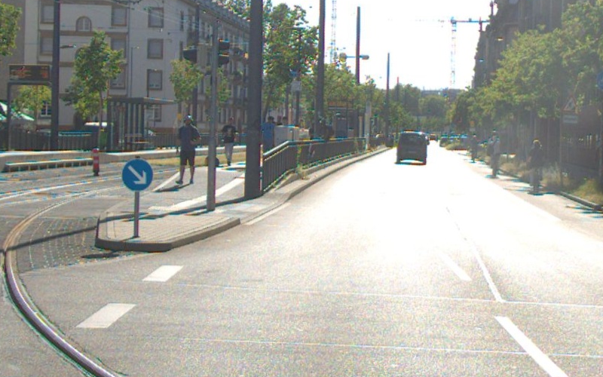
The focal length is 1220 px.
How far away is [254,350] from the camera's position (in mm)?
9283

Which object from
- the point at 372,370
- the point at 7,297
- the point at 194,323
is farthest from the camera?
the point at 7,297

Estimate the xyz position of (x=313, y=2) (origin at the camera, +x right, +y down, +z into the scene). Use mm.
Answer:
(531, -7891, 54090)

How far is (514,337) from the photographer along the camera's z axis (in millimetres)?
10204

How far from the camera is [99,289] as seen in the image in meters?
12.9

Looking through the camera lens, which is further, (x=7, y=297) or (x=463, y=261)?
(x=463, y=261)

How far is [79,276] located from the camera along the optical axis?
45.5 ft

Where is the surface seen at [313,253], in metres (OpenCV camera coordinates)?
(0.19, 0.89, 17.49)

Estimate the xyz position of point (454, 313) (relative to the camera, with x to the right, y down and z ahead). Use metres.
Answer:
(1.48, 1.15, 11.73)

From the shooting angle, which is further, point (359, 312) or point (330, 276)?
point (330, 276)

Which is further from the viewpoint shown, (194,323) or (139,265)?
(139,265)

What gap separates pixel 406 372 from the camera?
837cm

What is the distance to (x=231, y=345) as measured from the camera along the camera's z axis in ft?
31.4

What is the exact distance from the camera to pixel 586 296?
13.3 metres

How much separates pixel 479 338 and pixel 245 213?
16117mm

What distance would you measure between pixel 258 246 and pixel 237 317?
7391 millimetres

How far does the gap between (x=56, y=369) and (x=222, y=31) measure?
16.4 meters

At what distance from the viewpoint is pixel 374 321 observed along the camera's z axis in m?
11.0

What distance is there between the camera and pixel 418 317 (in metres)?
11.3

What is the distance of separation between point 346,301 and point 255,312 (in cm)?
122

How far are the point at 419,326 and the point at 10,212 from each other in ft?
53.5

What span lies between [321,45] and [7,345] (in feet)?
148

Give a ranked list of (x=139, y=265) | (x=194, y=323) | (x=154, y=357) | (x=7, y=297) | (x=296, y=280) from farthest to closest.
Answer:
1. (x=139, y=265)
2. (x=296, y=280)
3. (x=7, y=297)
4. (x=194, y=323)
5. (x=154, y=357)
